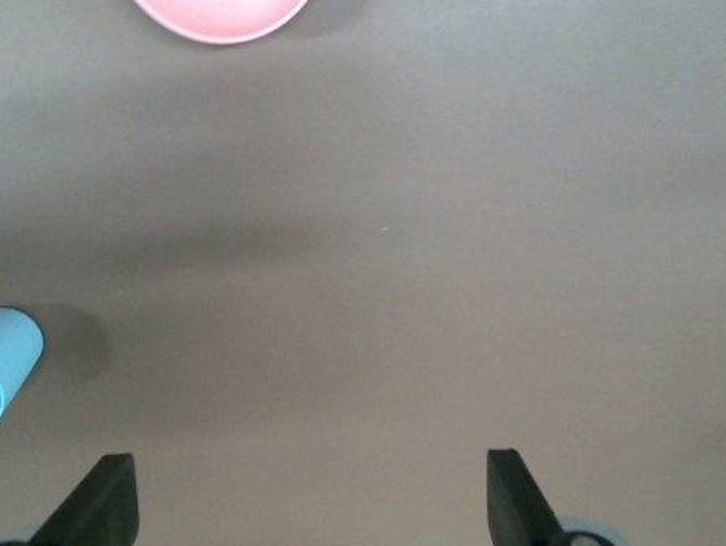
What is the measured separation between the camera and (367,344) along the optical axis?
34.7 centimetres

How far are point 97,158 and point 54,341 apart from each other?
0.403 feet

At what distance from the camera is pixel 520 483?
0.13 m

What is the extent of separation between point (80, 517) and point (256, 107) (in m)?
0.22

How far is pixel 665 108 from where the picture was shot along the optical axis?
289mm

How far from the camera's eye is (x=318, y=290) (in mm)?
333

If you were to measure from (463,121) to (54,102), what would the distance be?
207 millimetres

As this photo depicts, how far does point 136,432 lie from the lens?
38.1cm

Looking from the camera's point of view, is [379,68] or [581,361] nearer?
[379,68]

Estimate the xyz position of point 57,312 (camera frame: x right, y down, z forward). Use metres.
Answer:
(-0.180, 0.023, 0.349)

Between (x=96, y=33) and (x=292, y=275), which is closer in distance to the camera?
(x=96, y=33)

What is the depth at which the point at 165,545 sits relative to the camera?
1.365 feet

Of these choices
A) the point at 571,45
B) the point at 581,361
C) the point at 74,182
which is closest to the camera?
the point at 571,45

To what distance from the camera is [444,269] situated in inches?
12.82

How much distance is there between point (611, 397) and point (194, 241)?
0.26 m

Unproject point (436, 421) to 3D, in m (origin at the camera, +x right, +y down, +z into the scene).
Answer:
(0.045, 0.090, 0.367)

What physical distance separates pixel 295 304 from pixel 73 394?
0.16 m

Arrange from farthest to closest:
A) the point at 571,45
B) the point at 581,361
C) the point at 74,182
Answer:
1. the point at 581,361
2. the point at 74,182
3. the point at 571,45

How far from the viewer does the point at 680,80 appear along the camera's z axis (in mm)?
284

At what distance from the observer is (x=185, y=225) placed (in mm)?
321

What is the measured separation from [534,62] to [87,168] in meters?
0.23

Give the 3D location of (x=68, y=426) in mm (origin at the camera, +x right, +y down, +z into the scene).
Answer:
(-189, 98, 383)
